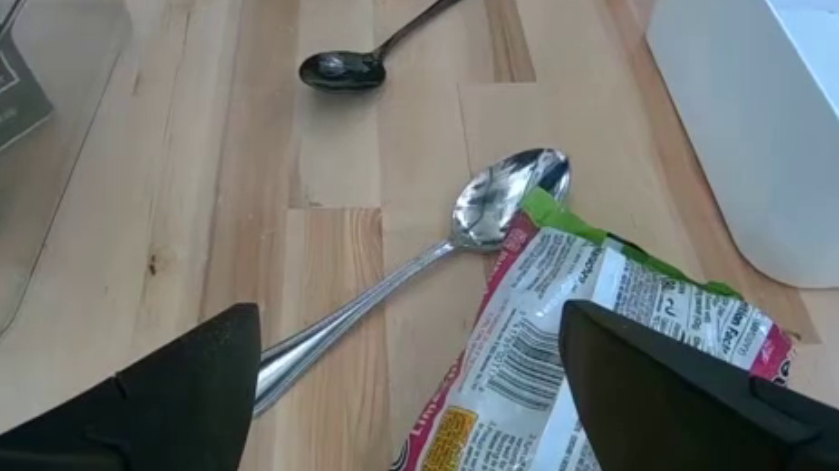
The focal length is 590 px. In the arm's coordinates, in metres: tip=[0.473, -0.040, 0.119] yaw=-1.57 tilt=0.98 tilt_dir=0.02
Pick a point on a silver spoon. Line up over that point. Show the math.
Silver spoon: pixel (510, 205)
Where the gripper would land: (409, 469)
Error right in the picture ≈ 0.048 m
Error up in the picture ≈ 0.107 m
Picture right, in the arm's axes = (cos(yaw), sin(yaw)) = (cos(-1.57), sin(-1.57)) = (0.001, -1.000)
Picture up, in the arm's axes = (-sin(yaw), cos(yaw)) = (1.000, 0.001)
Move = error right × picture right + error up × picture up = 0.048 × (0.001, -1.000) + 0.107 × (1.000, 0.001) = (0.107, -0.048) m
New position = tip + move = (0.473, -0.040) + (0.107, -0.048) = (0.580, -0.088) m
Length of the move = √(0.107² + (-0.048)²) = 0.117 m
Lined up to begin with (within 0.02 m)? 0.117 ≥ 0.02, so no
